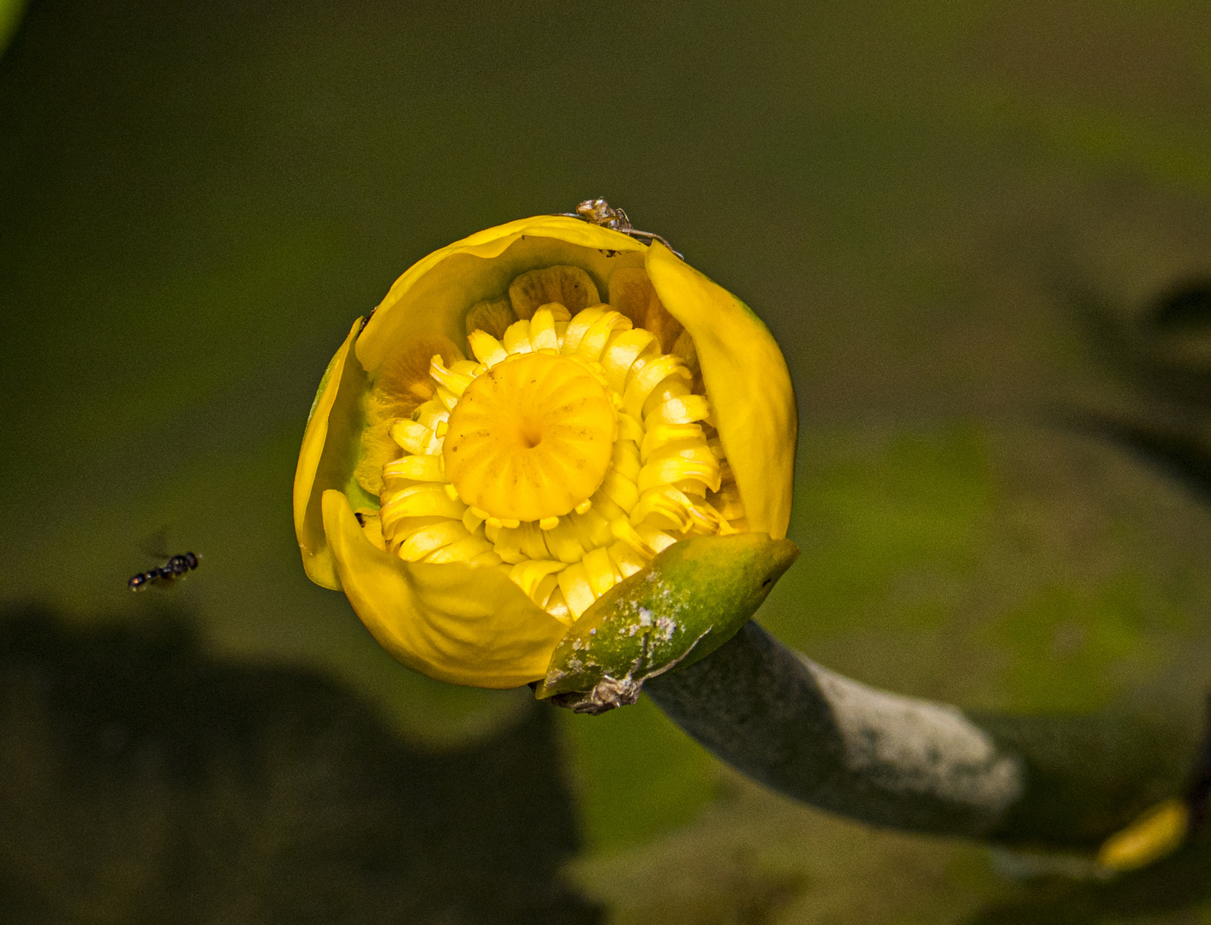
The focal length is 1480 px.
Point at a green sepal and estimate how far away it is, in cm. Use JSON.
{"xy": [664, 617], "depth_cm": 9.5}
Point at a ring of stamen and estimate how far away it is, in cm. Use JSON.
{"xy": [558, 445], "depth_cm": 10.5}
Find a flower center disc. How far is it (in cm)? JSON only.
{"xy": [531, 438], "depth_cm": 10.5}
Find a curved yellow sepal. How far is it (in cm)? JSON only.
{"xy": [739, 385], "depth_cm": 10.0}
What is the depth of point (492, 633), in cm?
9.7
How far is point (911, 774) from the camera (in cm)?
14.5
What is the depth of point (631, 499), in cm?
10.7
